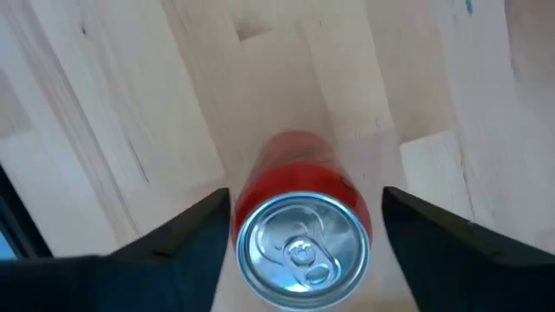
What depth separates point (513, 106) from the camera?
21.7 centimetres

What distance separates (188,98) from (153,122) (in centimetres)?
3.7

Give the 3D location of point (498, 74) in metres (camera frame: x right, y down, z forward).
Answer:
(0.169, -0.062, 0.212)

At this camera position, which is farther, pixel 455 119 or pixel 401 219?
pixel 455 119

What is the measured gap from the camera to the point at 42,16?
217 mm

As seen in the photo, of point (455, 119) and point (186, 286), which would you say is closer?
point (186, 286)

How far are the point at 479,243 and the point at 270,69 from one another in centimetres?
18.4

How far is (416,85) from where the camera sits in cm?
21.7

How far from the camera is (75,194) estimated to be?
24.9cm

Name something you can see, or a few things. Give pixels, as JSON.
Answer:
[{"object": "upright red can", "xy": [303, 234]}]

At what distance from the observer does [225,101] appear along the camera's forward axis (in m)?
0.225

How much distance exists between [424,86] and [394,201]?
0.160m

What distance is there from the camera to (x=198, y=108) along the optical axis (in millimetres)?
227

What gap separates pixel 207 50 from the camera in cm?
21.7

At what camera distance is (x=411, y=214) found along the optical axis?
0.282 ft

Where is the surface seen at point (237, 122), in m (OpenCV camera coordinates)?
(-0.032, -0.027, 0.228)

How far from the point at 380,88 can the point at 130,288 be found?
214 mm

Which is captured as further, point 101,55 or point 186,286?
point 101,55
